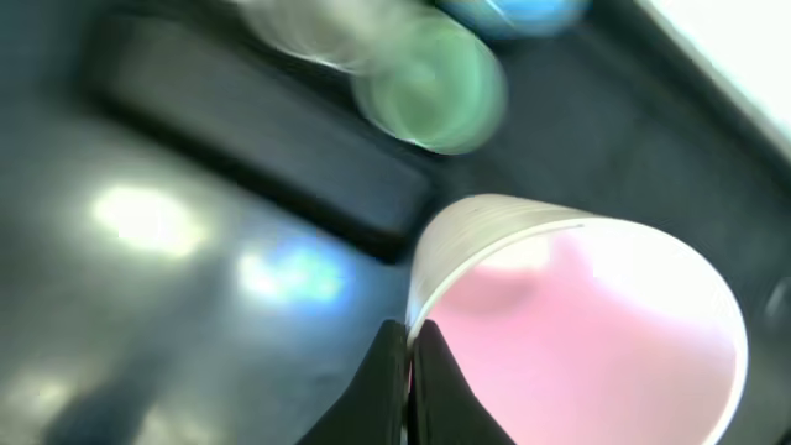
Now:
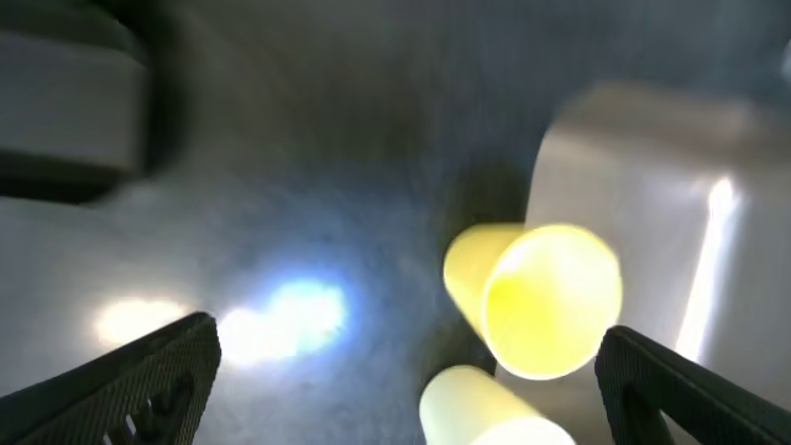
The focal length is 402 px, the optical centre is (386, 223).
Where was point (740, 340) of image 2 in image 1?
out of view
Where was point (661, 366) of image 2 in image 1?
on the gripper
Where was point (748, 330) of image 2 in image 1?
out of view
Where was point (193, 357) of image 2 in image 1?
on the gripper
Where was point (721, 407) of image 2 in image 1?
on the gripper
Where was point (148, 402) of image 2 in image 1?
on the gripper
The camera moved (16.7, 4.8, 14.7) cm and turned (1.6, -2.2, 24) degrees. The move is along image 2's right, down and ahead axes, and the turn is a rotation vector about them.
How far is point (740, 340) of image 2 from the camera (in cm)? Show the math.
Match in image 1: out of view, so can't triangulate
Estimated depth: about 35.2 cm
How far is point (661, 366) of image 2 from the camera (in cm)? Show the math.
Match in image 1: it moves with the camera, so can't triangulate
Estimated depth: about 7.6 cm
